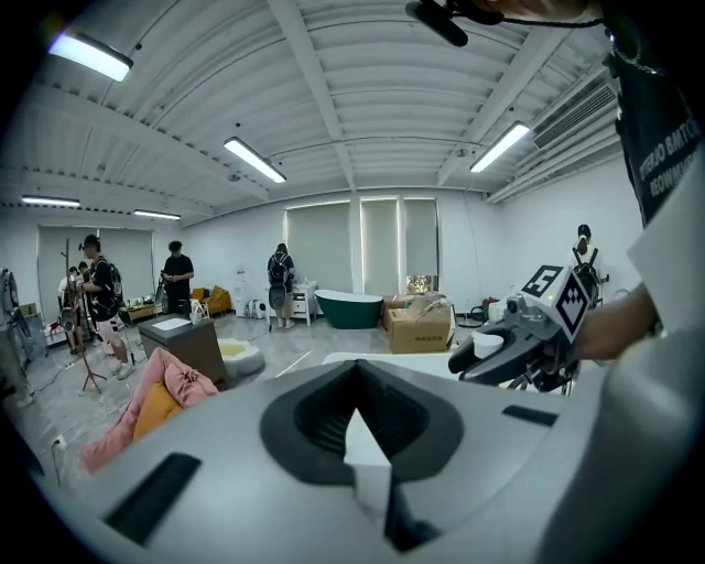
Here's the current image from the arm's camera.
camera proximity the spot at pixel (496,350) vs the spot at pixel (219,199): the spot at pixel (496,350)
the spot at pixel (383,263) observed depth: 3.10m
viewer distance to the spot at pixel (346,219): 3.09m
the spot at pixel (259,193) distance from the spot at pixel (383,263): 2.75m
measured depth of the spot at pixel (327,320): 2.93m
viewer distance to the spot at pixel (259,193): 2.71m
the spot at pixel (262,217) distance to camera: 3.19m
